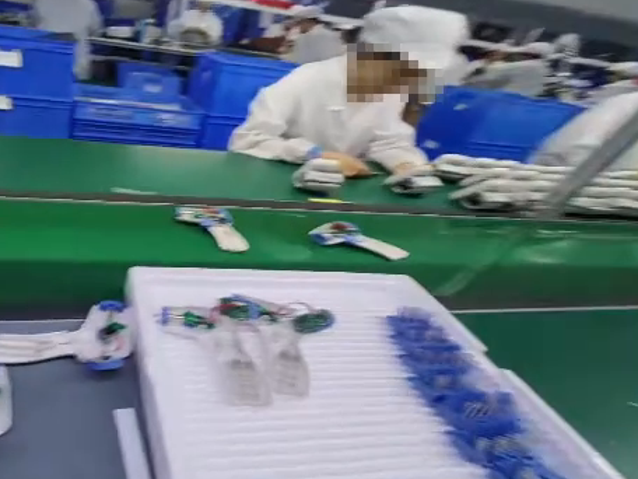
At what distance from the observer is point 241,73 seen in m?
1.915

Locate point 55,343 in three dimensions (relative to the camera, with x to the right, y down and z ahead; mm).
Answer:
(-250, 139, 371)

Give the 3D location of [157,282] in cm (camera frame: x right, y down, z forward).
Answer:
(-17.7, 6.6, 47.0)

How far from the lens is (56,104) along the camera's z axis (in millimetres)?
1658

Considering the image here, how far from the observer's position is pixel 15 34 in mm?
1437

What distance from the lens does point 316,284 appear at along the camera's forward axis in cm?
58.8

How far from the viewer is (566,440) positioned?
1.700 ft

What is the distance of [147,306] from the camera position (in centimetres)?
43.8

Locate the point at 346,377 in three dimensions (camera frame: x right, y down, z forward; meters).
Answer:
(0.023, 0.183, 0.475)

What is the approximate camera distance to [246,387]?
401mm

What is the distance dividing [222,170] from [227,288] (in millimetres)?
815

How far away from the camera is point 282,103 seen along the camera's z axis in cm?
122.6

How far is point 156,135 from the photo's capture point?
198.1cm

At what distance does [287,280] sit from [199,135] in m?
1.807
